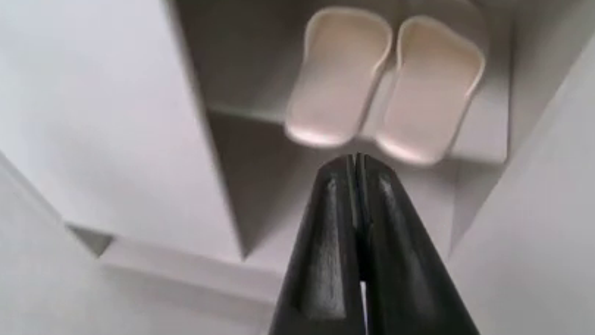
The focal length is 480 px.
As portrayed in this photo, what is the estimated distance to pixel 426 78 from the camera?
0.471 metres

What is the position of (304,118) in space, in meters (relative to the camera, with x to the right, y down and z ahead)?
(0.007, -0.047, 0.464)

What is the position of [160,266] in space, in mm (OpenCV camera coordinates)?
(-218, 159, 767)

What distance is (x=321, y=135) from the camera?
458 millimetres

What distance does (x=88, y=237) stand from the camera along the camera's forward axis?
0.778 m

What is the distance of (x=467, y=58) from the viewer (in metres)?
0.473

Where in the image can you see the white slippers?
[426, 93]

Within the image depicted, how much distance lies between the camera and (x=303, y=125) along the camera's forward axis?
461 mm

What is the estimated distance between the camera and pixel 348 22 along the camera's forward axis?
0.492 m

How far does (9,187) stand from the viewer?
87.4 centimetres

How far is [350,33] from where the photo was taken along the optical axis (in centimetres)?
49.5

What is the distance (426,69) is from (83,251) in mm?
624
